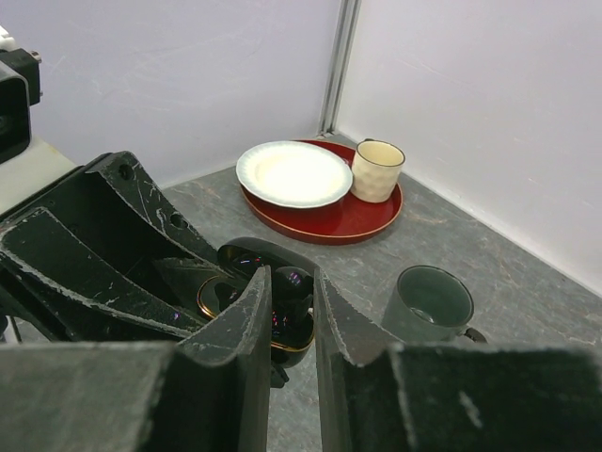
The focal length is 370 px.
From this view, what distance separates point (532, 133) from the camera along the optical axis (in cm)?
60.3

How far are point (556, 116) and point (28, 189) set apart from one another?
68.2 centimetres

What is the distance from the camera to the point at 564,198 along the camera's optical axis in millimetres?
601

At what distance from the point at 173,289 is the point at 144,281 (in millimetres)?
16

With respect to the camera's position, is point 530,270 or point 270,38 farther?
point 270,38

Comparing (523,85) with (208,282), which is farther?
(523,85)

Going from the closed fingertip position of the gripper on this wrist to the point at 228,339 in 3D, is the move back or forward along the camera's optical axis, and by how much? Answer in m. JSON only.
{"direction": "back", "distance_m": 0.069}

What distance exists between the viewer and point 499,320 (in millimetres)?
520

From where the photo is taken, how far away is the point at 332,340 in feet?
0.261

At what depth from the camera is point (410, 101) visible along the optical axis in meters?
0.751

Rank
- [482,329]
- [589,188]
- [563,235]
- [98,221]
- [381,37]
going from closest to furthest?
[98,221] < [482,329] < [589,188] < [563,235] < [381,37]

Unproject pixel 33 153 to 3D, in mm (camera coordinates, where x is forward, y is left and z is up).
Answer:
(161, 118, 32)

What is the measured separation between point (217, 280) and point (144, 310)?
35mm

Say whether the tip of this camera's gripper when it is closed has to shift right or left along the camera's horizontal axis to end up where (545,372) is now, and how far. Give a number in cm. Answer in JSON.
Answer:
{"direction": "right", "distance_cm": 2.4}

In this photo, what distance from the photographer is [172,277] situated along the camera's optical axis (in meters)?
0.189

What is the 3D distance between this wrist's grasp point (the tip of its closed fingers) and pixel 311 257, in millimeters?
418

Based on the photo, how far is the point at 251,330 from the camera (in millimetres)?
86

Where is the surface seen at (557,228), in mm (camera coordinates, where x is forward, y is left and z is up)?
(627, -444, -3)

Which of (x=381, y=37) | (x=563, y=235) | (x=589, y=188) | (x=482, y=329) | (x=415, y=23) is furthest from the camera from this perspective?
(x=381, y=37)

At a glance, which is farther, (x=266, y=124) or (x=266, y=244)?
(x=266, y=124)

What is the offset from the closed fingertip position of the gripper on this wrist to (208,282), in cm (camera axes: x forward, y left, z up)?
(2.5, 4.1, -0.5)

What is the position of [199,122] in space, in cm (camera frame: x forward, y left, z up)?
(70.1, 19.0, 19.8)

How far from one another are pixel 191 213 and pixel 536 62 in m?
0.596

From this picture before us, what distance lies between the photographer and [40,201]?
149mm

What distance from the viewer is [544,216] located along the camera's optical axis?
63.5cm

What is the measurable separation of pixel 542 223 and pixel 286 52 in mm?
579

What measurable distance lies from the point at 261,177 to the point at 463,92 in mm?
399
